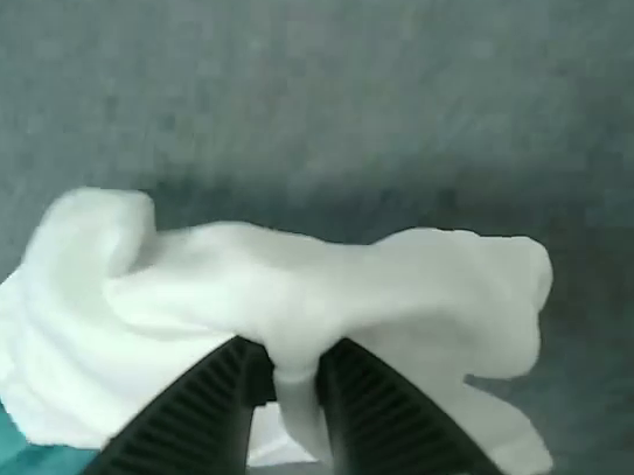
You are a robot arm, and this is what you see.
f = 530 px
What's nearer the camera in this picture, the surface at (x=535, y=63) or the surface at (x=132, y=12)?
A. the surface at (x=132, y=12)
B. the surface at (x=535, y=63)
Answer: B
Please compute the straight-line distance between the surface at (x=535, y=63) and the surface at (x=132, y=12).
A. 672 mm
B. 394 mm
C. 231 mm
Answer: C
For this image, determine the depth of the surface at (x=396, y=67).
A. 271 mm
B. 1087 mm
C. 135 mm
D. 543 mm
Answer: A
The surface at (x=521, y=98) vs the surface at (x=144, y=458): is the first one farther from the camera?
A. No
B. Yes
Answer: B
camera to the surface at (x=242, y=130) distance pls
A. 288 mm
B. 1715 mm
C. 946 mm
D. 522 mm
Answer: A
